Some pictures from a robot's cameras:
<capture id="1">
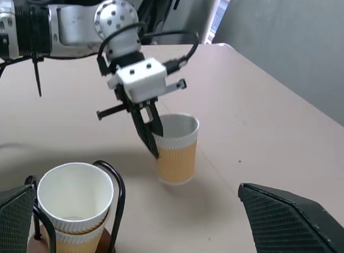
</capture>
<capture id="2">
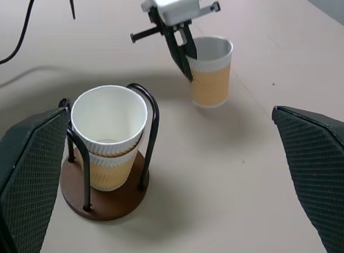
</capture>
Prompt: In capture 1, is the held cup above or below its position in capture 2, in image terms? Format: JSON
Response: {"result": "below"}

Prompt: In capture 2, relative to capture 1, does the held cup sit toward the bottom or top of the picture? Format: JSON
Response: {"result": "top"}

